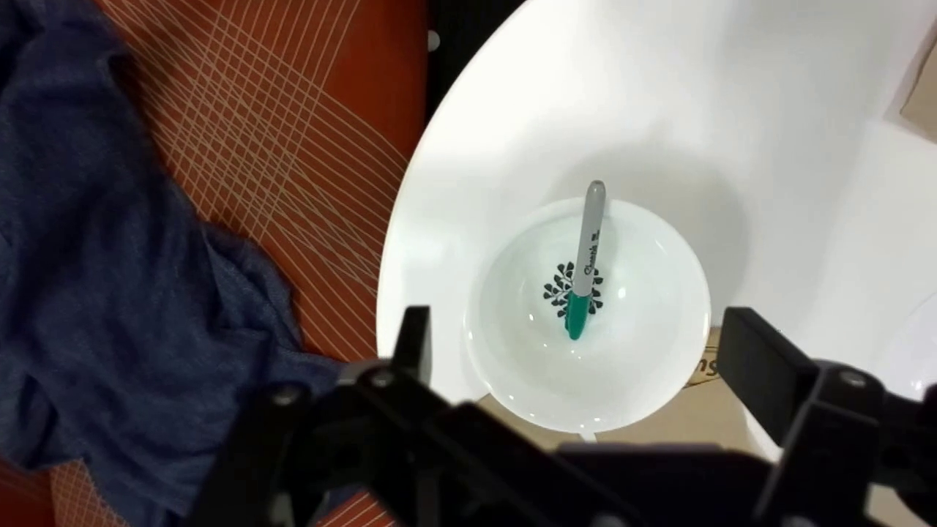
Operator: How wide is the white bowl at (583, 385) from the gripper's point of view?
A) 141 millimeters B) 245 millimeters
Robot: A) 141 millimeters
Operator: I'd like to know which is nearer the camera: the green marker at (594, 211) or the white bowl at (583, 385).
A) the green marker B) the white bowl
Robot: A) the green marker
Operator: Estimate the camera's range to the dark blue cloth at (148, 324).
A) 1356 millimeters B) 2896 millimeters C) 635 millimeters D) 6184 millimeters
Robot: C) 635 millimeters
